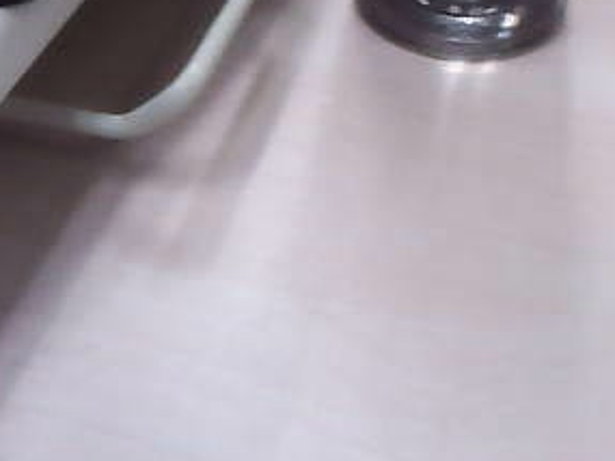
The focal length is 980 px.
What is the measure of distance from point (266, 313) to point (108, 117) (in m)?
0.06

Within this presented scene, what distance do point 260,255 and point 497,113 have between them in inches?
3.45

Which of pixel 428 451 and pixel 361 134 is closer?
pixel 428 451

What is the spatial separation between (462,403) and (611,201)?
7.9cm

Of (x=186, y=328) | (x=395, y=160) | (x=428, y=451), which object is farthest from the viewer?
(x=395, y=160)

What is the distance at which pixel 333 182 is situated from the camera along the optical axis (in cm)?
26.0

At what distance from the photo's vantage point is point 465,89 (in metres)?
0.29

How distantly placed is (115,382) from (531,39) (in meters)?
0.17

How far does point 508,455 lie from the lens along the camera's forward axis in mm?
201

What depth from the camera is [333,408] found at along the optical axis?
0.688ft

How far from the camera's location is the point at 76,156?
0.27m

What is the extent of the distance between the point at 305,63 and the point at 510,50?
0.06 m

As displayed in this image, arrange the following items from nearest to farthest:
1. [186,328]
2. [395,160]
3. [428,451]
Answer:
[428,451] < [186,328] < [395,160]

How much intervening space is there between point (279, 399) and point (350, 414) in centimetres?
1.6

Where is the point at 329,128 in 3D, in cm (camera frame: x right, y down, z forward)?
(0.6, -2.9, 27.6)

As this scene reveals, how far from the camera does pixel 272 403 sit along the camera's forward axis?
210 millimetres

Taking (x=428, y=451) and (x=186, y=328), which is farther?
(x=186, y=328)

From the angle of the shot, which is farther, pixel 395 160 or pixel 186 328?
pixel 395 160

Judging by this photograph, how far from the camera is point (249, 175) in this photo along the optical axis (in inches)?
10.30

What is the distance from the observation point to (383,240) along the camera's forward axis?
24.5cm

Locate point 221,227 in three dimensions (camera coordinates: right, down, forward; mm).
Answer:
(-22, -1, 248)

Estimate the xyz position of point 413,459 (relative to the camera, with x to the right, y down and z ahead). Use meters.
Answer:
(0.022, 0.047, 0.200)

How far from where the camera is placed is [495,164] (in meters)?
0.27
